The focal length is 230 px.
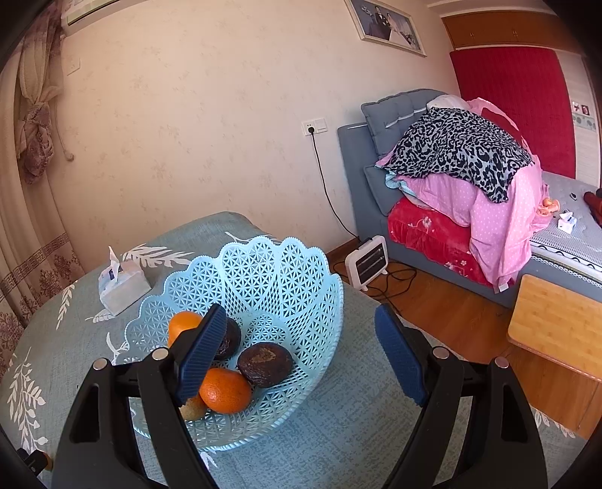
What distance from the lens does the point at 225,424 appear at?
121 millimetres

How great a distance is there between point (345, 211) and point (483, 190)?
976 millimetres

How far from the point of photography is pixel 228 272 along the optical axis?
0.259m

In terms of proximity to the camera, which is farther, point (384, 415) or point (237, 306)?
point (237, 306)

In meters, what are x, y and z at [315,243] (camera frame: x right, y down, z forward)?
(0.117, -0.017, 1.541)

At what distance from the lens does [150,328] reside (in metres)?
0.200

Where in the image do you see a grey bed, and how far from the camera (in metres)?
(376, 180), 1.307 metres

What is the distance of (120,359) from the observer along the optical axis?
20.1cm

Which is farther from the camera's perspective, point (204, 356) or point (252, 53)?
point (252, 53)

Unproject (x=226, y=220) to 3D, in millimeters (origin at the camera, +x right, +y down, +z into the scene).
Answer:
(-166, -60, 520)

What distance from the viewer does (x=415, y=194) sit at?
114.0cm

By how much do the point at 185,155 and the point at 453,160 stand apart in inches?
51.32

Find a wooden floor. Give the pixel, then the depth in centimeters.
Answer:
(451,312), 95.5 centimeters

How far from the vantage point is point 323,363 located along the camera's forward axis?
113 millimetres

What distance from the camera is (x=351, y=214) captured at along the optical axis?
1.617 meters

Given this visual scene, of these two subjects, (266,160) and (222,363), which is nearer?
(222,363)

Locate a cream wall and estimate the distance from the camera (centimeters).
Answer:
(196, 124), 98.3 centimeters

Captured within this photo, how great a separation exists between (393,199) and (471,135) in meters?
0.629

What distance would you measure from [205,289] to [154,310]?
6.7cm

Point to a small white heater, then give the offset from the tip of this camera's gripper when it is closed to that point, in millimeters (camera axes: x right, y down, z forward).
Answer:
(369, 263), offset (405, 61, 1155)

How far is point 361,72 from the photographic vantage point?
1340 millimetres
